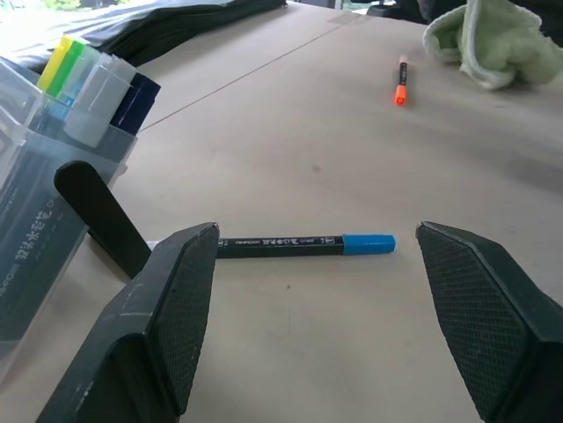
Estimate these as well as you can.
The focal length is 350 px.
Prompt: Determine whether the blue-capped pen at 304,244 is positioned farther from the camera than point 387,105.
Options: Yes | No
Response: No

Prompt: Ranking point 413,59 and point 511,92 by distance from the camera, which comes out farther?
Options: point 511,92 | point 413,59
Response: point 413,59

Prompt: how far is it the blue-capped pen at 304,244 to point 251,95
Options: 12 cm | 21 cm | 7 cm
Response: 21 cm

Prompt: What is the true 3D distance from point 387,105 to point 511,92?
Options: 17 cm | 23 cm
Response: 17 cm

